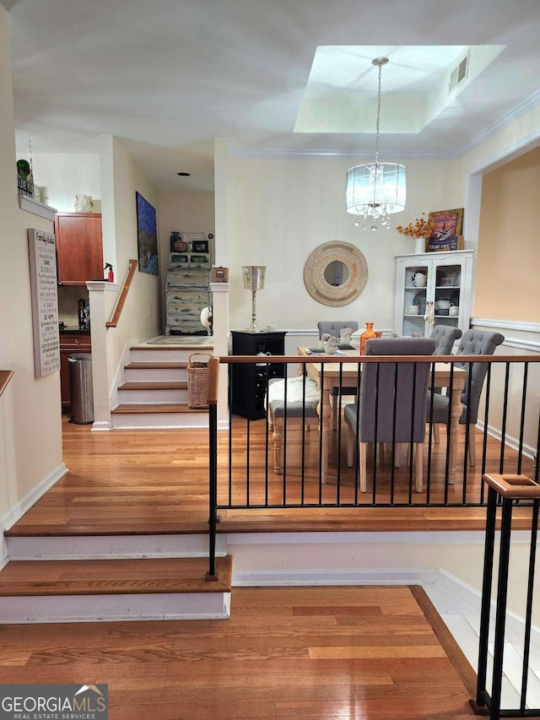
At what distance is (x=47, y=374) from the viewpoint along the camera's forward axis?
2.97m

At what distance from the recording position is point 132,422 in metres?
4.41

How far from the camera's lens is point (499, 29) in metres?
2.73

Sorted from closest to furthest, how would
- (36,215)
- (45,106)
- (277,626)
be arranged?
(277,626), (36,215), (45,106)

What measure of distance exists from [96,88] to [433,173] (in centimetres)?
366

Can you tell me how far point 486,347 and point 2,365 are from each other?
3.11m

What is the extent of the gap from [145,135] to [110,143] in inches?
14.5

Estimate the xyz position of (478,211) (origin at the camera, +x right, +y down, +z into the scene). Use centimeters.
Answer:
(226, -161, 489)

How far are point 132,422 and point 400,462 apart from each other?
2.54 metres

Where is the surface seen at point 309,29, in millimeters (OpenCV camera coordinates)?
(237, -2001, 2732)

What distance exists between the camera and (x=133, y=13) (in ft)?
8.45

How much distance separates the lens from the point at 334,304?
536 centimetres

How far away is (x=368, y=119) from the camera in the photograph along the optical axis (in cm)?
465

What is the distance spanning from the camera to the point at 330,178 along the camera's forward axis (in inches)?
205

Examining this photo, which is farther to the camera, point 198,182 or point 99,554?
point 198,182

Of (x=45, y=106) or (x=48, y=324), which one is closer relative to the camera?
(x=48, y=324)

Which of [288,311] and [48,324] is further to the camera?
[288,311]

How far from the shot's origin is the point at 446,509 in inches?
107

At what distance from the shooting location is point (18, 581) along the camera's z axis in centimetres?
227

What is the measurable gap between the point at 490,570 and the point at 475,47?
141 inches

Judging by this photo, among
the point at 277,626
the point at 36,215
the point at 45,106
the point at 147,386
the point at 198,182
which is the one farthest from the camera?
the point at 198,182

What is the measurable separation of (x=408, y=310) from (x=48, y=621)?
4.43 meters

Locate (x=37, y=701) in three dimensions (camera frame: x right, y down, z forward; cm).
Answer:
(-92, 135, 179)
